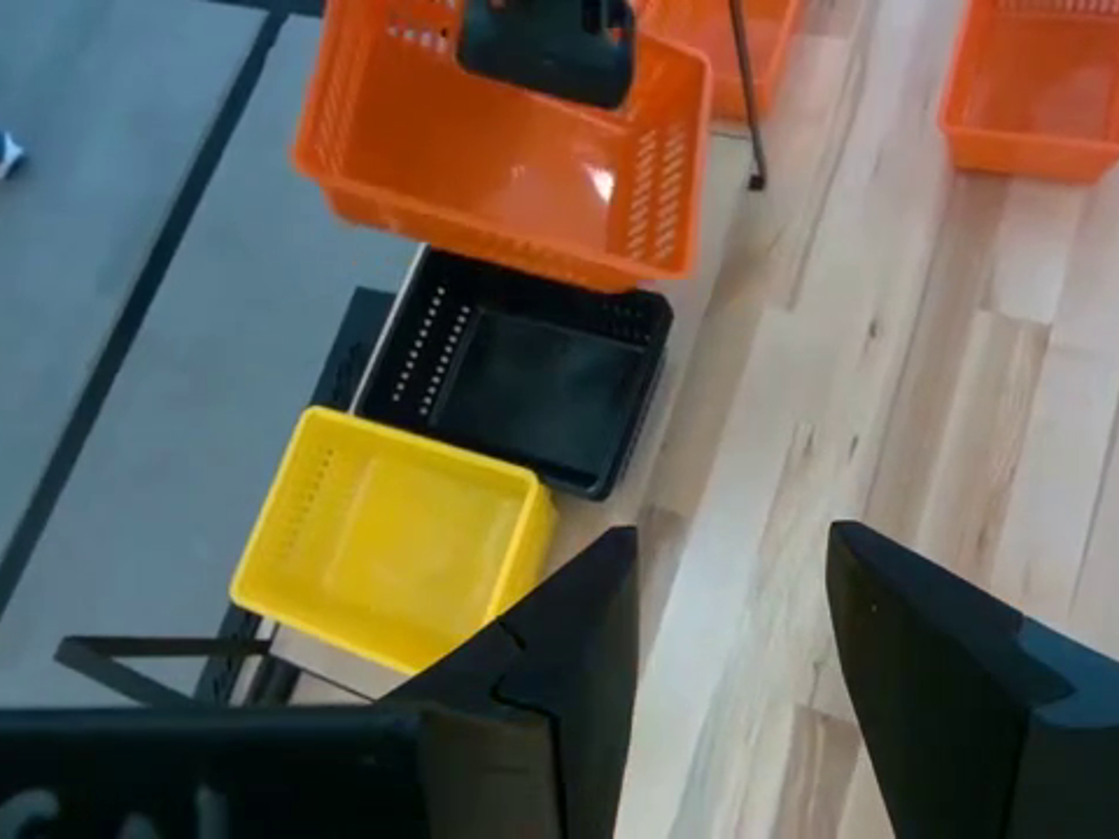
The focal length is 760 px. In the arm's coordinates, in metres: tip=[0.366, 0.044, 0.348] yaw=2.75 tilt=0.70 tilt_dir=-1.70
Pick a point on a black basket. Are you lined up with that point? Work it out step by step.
Black basket: pixel (521, 385)
Spot straight below the gripper: (809, 648)
Error right in the image: about -0.171 m
Error up in the image: about 0.161 m
Image right, in the arm's axes = (cos(yaw), sin(yaw)) = (cos(2.75), sin(2.75)) = (-0.924, 0.382)
Image up, in the arm's axes = (-sin(yaw), cos(yaw)) = (-0.382, -0.924)
Move = error right * image right + error up * image up = -0.171 * (-0.924, 0.382) + 0.161 * (-0.382, -0.924) = (0.097, -0.214) m
Goal = tip + move = (0.366, 0.044) + (0.097, -0.214) = (0.463, -0.170) m
Length of the move = sqrt(0.097^2 + (-0.214)^2) = 0.235 m
Lined up (within 0.02 m)? 0.235 >= 0.02, so no
